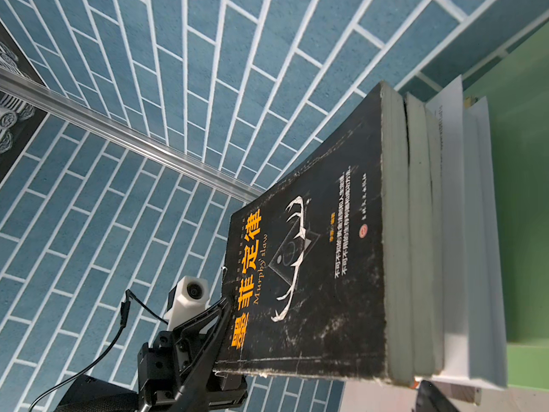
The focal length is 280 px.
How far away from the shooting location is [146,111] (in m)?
0.609

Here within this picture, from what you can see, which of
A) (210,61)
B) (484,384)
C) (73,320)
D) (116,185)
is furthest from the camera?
(116,185)

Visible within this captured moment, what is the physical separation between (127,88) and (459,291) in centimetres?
59.8

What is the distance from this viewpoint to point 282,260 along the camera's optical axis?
0.669 feet

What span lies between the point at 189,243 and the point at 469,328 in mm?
654

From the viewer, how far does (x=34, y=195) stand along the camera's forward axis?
2.116ft

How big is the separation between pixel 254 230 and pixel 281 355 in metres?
0.116

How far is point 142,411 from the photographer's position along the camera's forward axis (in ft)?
0.733

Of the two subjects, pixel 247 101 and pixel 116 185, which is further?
pixel 116 185

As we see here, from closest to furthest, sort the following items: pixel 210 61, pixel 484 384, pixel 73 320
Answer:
pixel 484 384 < pixel 210 61 < pixel 73 320

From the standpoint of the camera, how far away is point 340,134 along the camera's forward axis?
0.618 feet

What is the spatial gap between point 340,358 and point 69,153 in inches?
29.60

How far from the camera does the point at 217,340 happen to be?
0.236m

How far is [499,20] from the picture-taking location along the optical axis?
0.239 meters

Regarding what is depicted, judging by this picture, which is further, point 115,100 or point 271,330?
point 115,100

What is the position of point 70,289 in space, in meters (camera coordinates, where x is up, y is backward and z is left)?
(-0.163, -0.616, 0.410)

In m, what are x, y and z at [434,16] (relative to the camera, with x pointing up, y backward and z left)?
(0.159, -0.259, -0.145)

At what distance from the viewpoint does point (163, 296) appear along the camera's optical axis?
0.656 m

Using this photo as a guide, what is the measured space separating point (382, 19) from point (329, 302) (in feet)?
0.869

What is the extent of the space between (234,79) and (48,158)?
1.604ft

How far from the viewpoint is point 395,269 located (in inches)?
4.62

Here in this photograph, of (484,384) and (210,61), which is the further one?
(210,61)

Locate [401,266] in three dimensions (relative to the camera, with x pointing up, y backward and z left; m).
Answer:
(-0.025, -0.119, -0.057)
